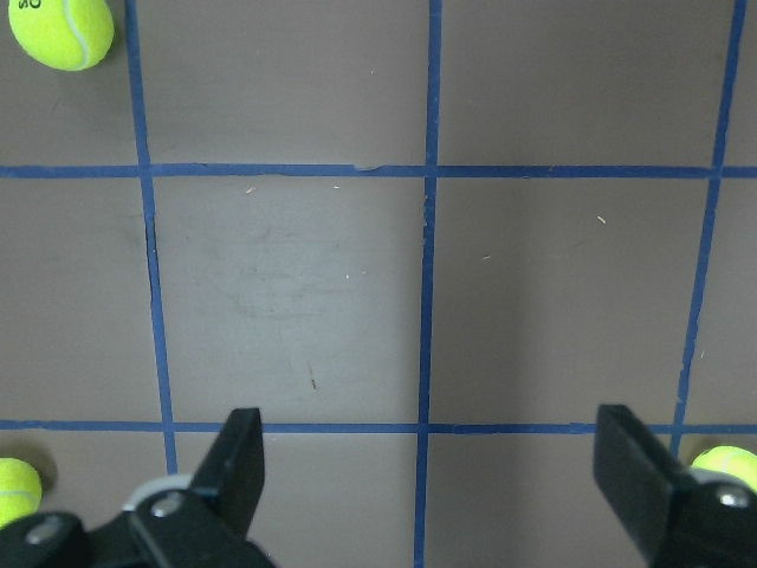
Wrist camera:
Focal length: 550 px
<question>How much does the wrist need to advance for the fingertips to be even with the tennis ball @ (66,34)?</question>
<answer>26.0 cm</answer>
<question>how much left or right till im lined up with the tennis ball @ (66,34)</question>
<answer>Left by 24.3 cm</answer>
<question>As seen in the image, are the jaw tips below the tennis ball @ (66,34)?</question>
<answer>Yes</answer>
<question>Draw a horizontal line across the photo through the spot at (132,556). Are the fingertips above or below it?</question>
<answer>Above</answer>
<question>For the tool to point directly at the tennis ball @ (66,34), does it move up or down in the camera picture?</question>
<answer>Up</answer>
